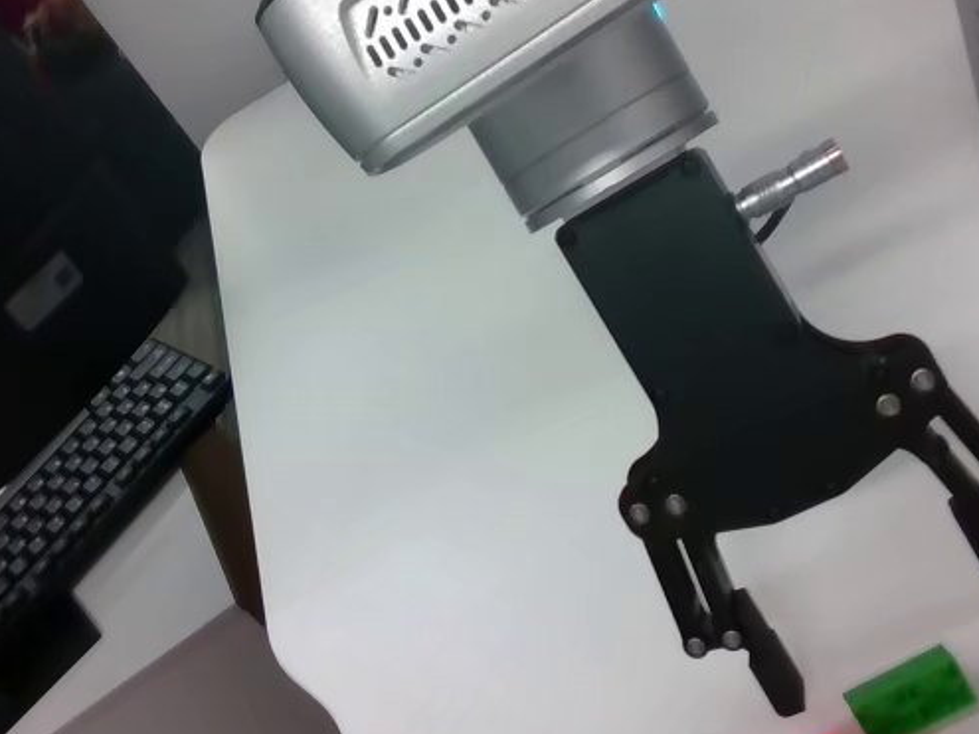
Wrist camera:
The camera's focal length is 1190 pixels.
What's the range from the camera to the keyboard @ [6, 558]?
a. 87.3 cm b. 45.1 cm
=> a
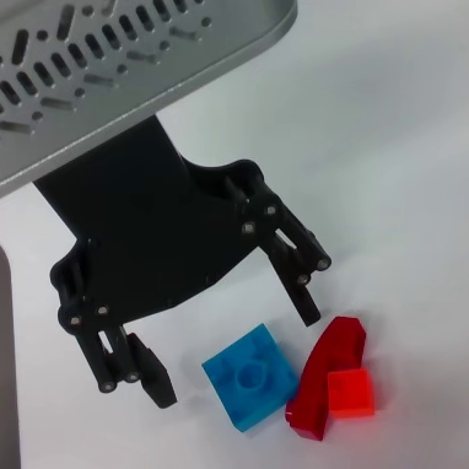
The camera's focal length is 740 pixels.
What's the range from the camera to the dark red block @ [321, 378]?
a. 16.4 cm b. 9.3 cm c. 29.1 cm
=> c
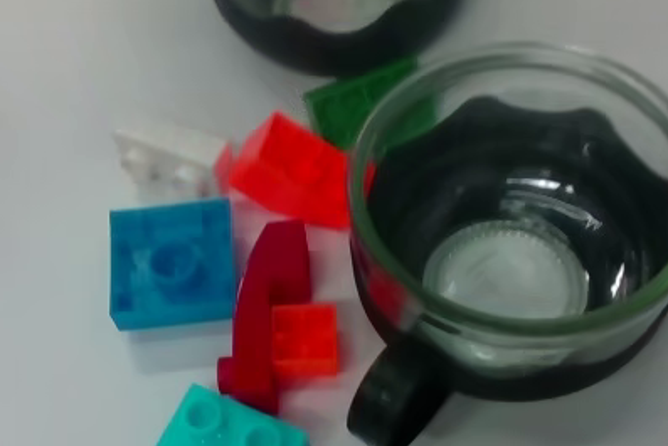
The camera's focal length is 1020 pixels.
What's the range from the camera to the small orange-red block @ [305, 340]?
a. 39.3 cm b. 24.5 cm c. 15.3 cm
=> b
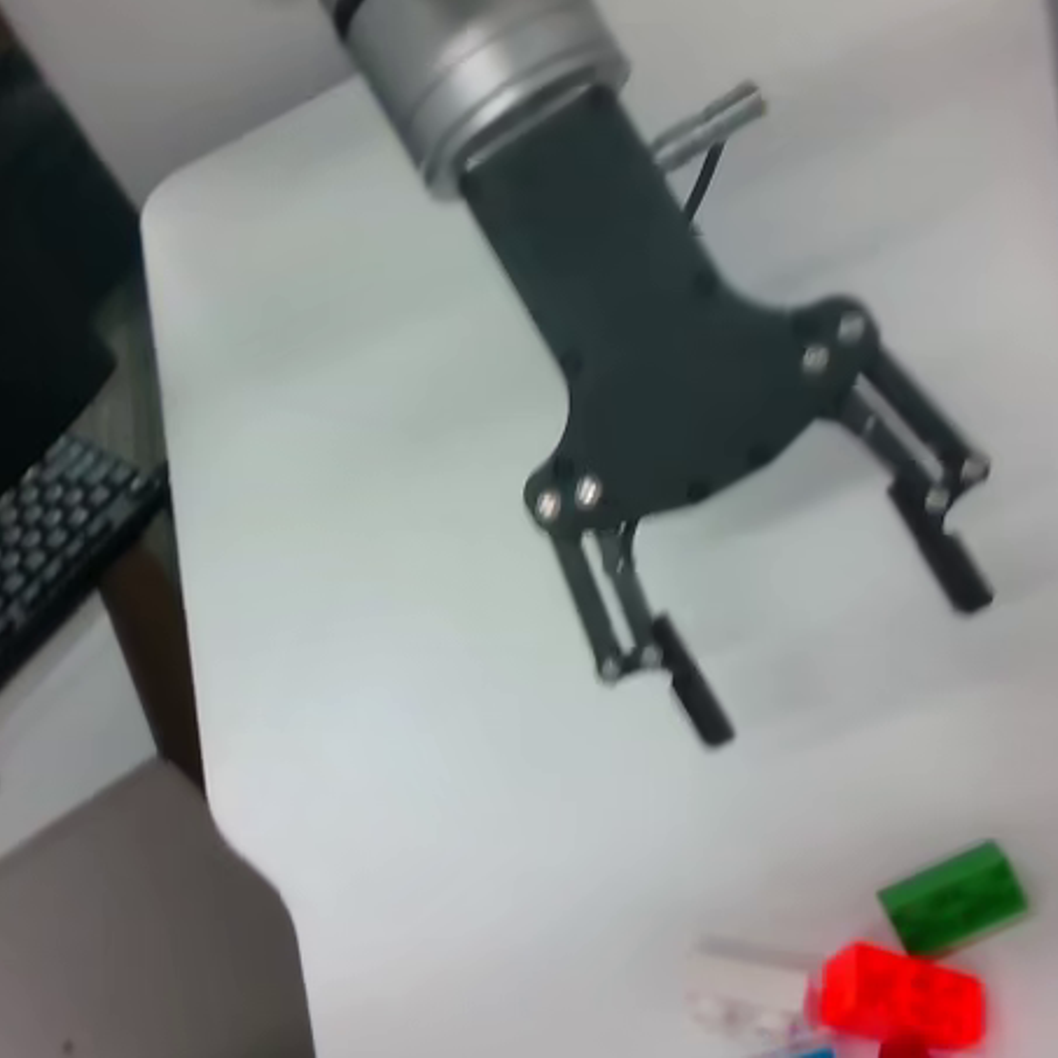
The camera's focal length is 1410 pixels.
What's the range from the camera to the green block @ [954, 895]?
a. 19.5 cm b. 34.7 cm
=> b
